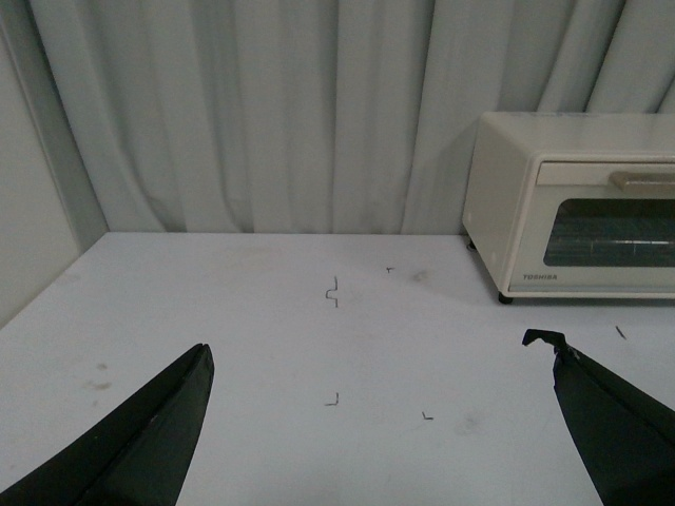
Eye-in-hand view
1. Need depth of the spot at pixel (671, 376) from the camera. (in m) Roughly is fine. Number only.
0.43
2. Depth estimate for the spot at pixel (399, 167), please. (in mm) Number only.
625
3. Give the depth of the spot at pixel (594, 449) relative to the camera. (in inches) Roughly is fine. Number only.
3
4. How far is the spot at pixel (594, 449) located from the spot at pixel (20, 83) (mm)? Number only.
673
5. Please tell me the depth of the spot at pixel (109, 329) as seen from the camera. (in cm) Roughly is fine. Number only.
50
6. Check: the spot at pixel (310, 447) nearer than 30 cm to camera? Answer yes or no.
no
